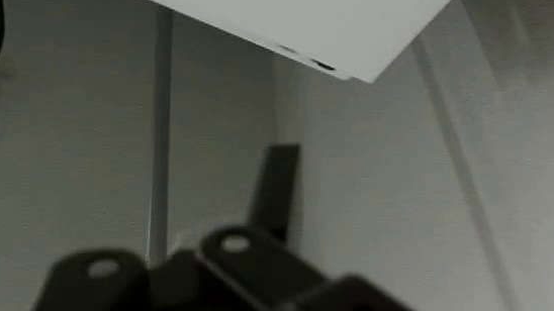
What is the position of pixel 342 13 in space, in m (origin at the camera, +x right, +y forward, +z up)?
(0.052, 0.586, 0.114)

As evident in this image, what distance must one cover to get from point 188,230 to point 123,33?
320mm

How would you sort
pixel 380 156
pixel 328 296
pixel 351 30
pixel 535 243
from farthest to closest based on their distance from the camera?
pixel 380 156
pixel 535 243
pixel 351 30
pixel 328 296

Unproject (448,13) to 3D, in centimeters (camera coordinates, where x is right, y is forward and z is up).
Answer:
(21.2, 89.1, 17.6)

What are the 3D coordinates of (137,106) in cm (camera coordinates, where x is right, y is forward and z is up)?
(-18.9, 105.5, 7.0)

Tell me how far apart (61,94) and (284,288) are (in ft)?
3.105

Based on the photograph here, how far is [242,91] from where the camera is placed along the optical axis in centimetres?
116.0

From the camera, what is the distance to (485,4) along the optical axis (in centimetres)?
83.6

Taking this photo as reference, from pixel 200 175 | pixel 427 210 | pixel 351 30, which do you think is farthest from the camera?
pixel 200 175

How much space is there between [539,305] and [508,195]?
0.390ft

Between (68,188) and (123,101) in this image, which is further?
(123,101)

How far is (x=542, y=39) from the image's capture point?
29.44 inches

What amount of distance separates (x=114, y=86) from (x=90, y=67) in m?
0.042

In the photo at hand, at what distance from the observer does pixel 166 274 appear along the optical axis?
12.1cm

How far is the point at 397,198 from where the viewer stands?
2.924 feet

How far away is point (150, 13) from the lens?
3.794 feet

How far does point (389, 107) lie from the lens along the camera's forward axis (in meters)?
0.947

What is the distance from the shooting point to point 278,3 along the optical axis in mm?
577

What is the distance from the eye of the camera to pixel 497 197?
2.461 ft

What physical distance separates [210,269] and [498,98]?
2.353 feet

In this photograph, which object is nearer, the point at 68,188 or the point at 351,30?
the point at 351,30

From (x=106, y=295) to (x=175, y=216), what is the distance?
0.890 meters

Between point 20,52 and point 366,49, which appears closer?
point 366,49
